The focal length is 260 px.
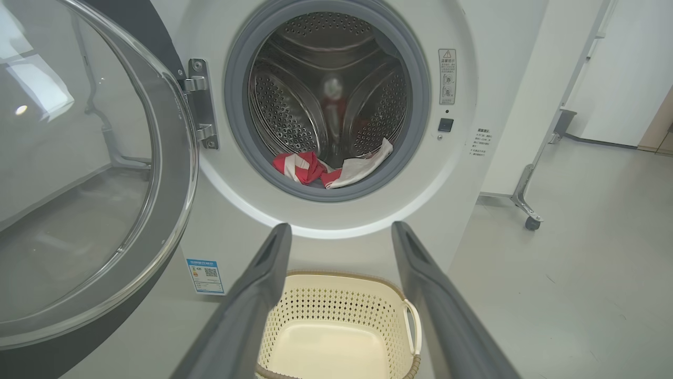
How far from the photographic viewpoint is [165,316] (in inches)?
22.01

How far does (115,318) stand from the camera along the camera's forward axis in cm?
27.9

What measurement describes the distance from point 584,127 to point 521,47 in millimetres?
3149

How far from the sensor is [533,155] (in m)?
1.044

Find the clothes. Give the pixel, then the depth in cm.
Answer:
[355,170], 51.2 cm

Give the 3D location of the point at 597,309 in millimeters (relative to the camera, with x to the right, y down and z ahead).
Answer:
(747, 307, 702)

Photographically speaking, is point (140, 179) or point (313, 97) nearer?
point (140, 179)

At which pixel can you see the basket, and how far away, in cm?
[336,332], 56.5 cm

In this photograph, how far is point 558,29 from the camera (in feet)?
2.621

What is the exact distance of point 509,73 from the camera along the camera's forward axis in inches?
14.06

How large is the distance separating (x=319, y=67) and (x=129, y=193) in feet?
1.713

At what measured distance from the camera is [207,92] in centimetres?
38.6

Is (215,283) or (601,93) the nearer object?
(215,283)

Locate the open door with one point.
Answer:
(90, 185)

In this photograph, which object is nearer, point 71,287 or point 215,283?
point 71,287

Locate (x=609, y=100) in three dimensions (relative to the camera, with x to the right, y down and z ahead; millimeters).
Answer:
(2621, -994, 2329)

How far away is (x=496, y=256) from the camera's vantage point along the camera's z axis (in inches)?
34.45

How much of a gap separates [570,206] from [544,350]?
1064 mm

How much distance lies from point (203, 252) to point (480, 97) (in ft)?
1.889

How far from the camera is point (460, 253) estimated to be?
34.08 inches
